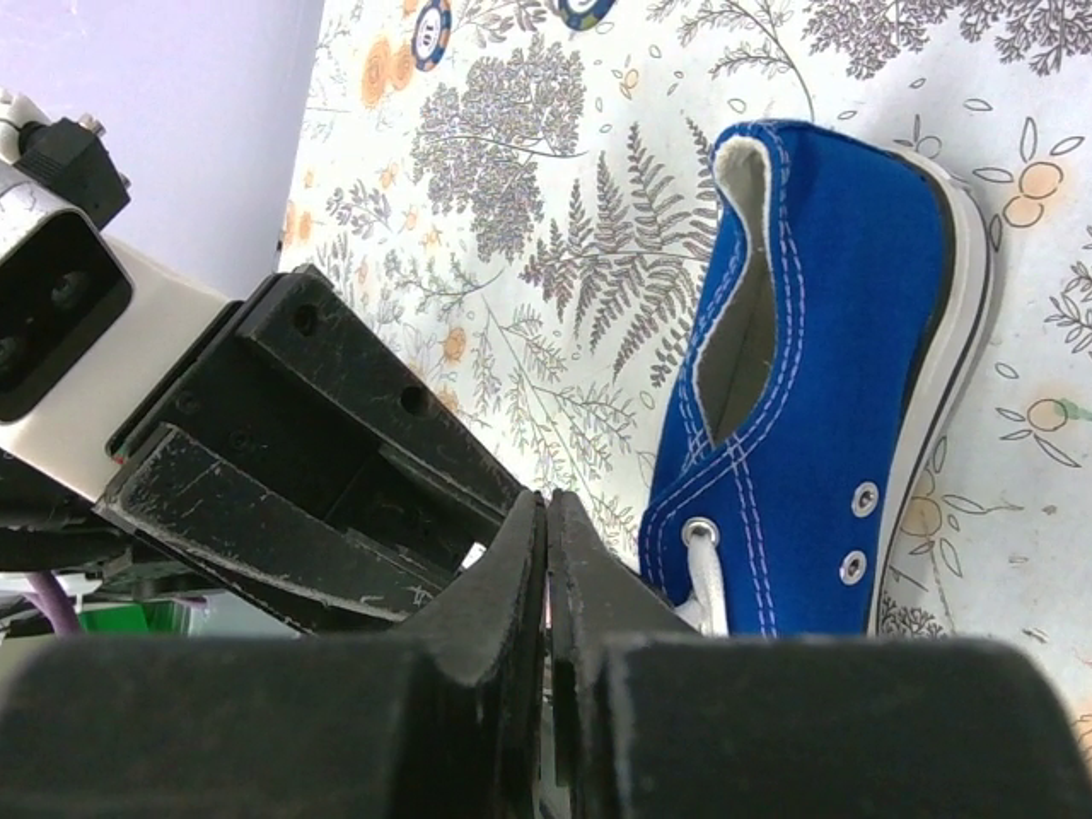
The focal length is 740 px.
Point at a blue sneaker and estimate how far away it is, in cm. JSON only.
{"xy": [840, 323], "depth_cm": 17.2}
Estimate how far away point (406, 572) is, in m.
0.17
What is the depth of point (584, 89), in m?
0.32
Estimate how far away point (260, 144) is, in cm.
65.0
